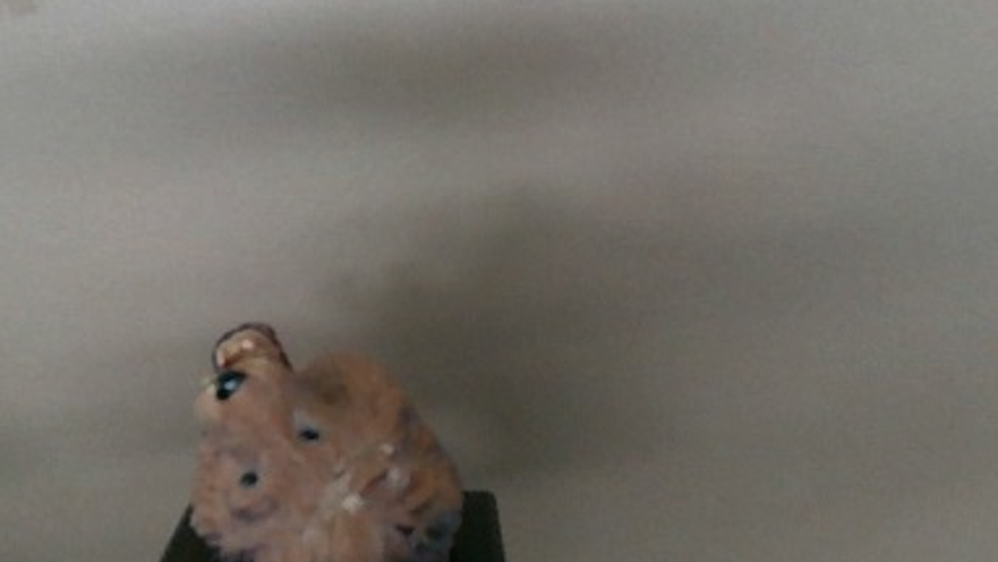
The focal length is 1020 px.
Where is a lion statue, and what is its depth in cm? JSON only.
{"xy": [325, 534], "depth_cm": 12.0}
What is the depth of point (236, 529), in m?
0.12
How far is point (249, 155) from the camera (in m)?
0.25
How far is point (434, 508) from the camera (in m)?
0.13
